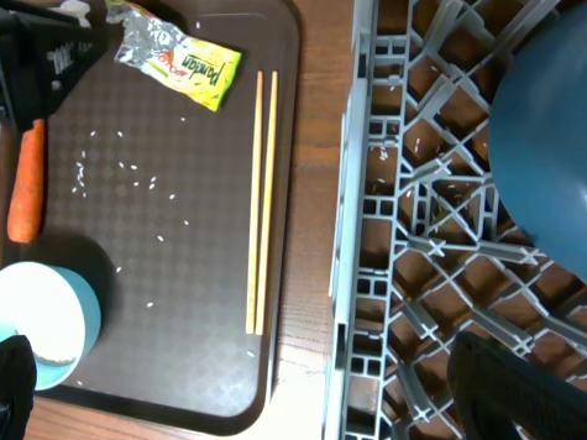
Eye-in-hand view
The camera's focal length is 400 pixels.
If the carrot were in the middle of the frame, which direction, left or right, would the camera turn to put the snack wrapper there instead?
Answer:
right
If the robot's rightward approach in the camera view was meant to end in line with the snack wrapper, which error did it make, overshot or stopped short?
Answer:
overshot
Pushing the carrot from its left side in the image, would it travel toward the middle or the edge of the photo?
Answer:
the middle
